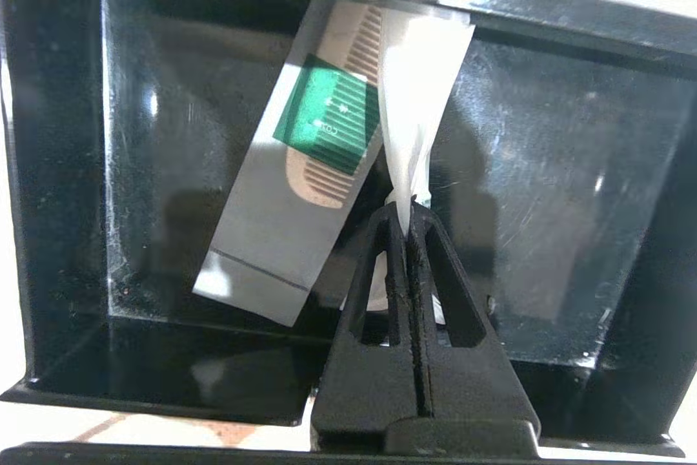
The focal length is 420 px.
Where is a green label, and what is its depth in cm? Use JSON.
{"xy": [329, 120], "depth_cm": 14.3}
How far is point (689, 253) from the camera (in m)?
0.142
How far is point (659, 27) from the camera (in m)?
0.090
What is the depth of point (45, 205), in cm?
12.1
